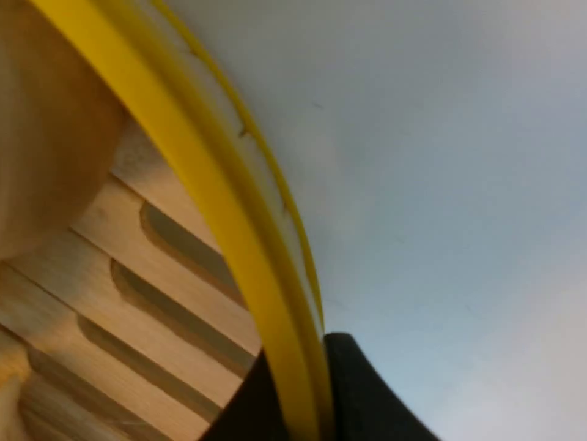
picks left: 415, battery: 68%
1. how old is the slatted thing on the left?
Can't tell its age from a photo.
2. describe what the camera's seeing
A close, blurry view of a curved yellow rim around a tan slatted base with a rounded tan object on it, next to a plain grey-blue surface, with dark gripper parts at the bottom edge.
3. Pixel column 471, row 77 further away than the steamer at column 191, row 159? Yes or no?
yes
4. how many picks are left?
There are 415 picks left.
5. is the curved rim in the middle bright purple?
No, the rim is yellow.
6. So how far away from us is pixel column 87, row 378 in this picture? Report lengths in centimetres.
13.7 centimetres
